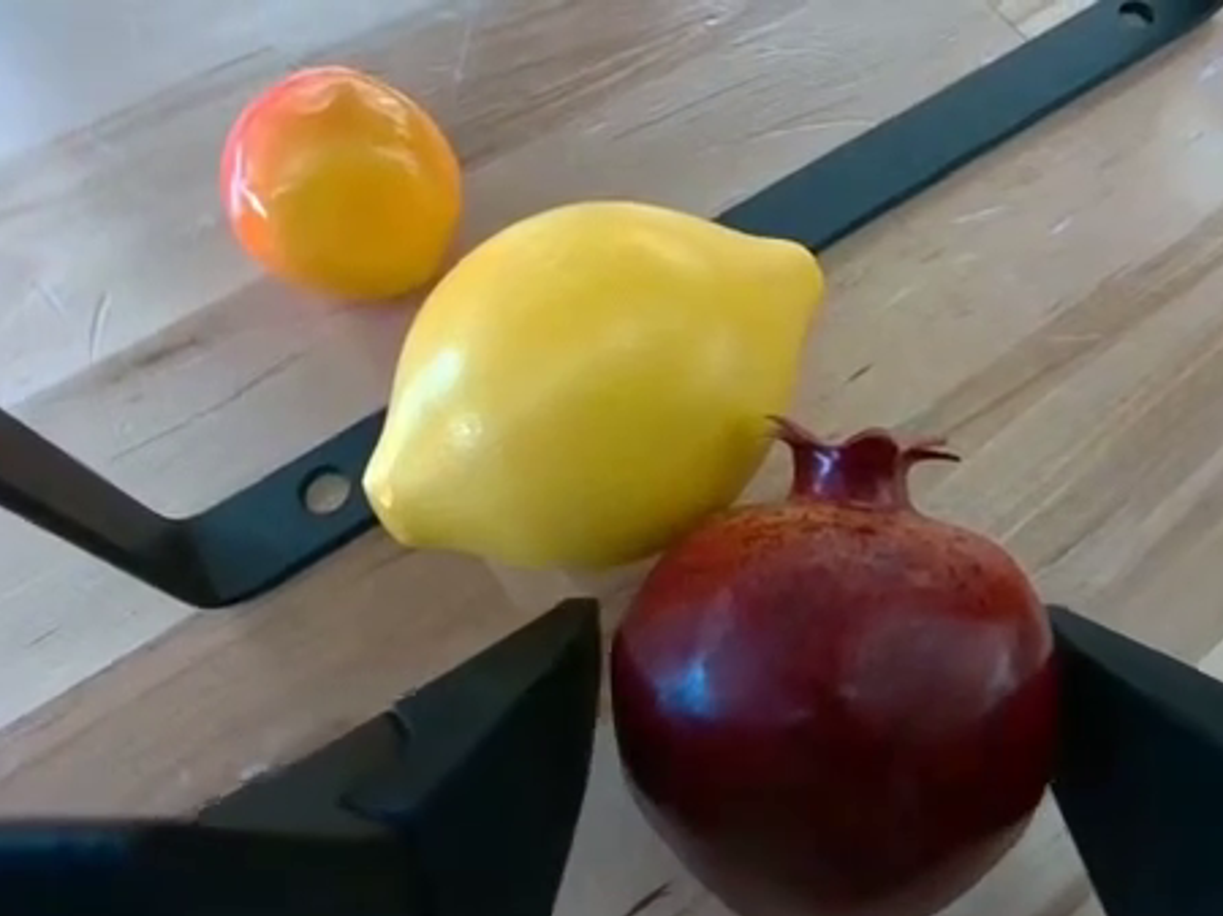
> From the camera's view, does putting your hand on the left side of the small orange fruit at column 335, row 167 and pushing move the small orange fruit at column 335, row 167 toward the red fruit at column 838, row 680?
Yes
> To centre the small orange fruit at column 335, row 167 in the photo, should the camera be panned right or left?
Left
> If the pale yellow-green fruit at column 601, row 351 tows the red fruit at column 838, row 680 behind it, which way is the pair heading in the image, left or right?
Left
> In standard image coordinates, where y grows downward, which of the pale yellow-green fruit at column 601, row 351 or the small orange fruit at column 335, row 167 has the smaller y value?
The small orange fruit
